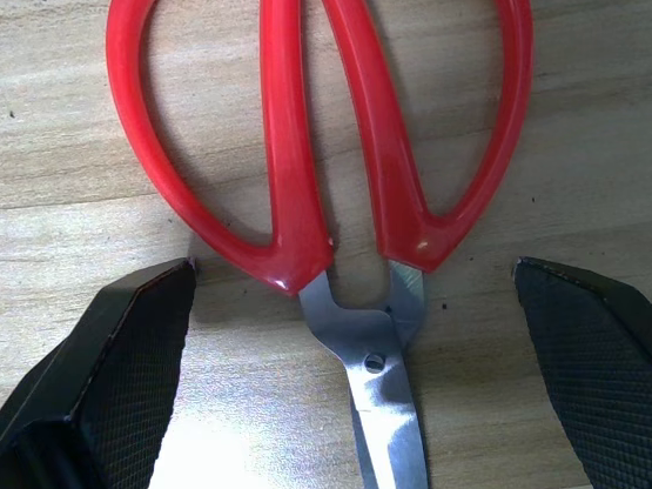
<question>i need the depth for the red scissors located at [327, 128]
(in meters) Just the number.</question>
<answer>0.100</answer>
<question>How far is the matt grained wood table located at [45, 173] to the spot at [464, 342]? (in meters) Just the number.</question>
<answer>0.101</answer>
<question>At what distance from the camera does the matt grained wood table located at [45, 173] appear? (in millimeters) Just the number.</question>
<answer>102</answer>
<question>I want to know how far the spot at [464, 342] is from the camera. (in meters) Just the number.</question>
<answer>0.103</answer>
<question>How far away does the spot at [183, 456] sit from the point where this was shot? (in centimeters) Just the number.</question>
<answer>10.7</answer>
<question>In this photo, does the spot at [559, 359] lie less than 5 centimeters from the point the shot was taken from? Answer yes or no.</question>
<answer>no</answer>
